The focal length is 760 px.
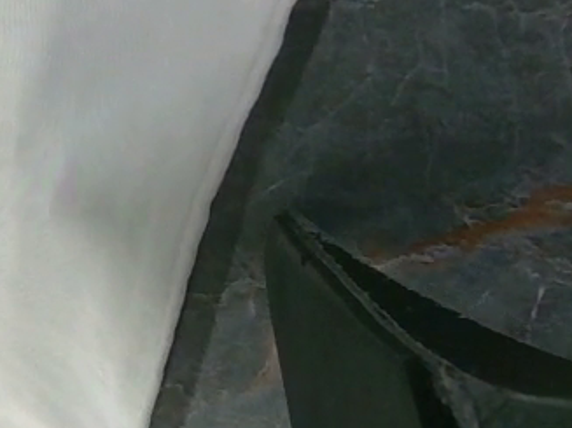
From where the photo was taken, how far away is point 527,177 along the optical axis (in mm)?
143

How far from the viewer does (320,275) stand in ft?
0.371

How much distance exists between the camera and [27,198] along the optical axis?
0.171 metres

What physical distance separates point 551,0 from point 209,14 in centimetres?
5.9

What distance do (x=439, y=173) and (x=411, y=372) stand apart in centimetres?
7.2

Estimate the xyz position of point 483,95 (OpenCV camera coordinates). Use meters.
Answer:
(0.033, -0.021, 0.139)

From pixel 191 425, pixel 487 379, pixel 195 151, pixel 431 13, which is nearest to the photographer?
pixel 487 379

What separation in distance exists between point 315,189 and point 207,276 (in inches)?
1.27

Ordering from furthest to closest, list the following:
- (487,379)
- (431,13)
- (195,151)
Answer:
(195,151) > (431,13) > (487,379)

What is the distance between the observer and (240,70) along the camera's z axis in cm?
14.7

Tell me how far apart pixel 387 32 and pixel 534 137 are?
30mm

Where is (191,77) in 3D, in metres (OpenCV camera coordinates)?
(-0.019, -0.027, 0.150)

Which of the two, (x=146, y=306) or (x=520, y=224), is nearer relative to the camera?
(x=520, y=224)

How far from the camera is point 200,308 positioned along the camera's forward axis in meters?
0.170

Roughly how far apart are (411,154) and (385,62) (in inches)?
0.70

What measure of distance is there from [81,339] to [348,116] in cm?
8.6

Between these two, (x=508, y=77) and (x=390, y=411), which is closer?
(x=390, y=411)

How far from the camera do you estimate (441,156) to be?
0.144m

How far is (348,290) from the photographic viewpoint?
0.106 metres

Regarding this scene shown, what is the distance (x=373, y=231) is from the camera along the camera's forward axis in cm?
15.3

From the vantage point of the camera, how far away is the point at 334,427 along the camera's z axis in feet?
0.349

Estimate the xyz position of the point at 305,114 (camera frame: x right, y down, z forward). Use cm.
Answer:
(0.3, -1.9, 14.8)

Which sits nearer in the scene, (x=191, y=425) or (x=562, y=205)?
(x=562, y=205)
